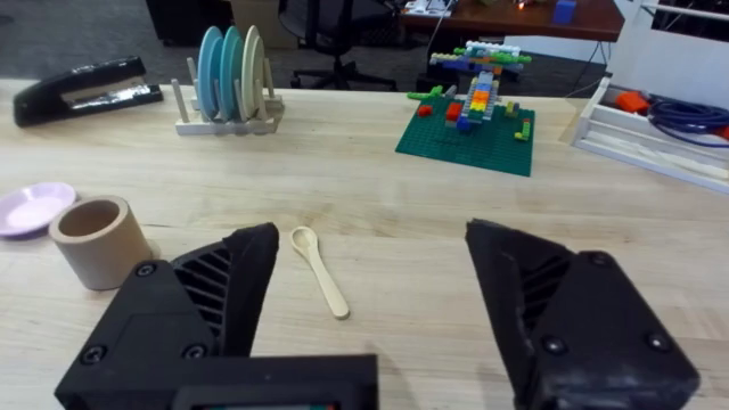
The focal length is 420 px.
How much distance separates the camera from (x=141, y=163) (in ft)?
1.610

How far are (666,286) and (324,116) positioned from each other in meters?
0.432

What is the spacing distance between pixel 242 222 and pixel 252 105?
0.181m

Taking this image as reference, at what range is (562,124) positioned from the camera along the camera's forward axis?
56.7 cm

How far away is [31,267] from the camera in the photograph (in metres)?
0.371

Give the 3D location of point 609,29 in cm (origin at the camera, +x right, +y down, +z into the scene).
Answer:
(68.6, -48.7, 118.7)

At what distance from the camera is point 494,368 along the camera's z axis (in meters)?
0.302

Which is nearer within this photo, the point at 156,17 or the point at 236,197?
the point at 236,197

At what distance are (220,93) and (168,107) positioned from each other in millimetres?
142

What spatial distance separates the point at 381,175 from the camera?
47.6 centimetres

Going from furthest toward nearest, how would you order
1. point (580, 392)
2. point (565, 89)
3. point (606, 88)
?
point (565, 89) > point (606, 88) > point (580, 392)

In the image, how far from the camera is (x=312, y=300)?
346mm

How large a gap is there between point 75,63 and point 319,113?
9.733 ft

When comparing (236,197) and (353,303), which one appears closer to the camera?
(353,303)

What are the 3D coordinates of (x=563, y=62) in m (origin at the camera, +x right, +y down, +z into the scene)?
(1.306, -0.926, 2.806)

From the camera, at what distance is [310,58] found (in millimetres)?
2986

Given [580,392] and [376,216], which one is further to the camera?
[376,216]

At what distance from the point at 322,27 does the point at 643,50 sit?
5.786 ft

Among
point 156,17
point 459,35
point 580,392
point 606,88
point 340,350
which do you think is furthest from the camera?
point 156,17

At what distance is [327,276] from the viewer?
0.362 metres

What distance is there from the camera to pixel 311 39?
205.9 cm

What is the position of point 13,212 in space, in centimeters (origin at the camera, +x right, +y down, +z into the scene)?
(-35.9, 1.3, 41.9)

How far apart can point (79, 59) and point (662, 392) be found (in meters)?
3.518
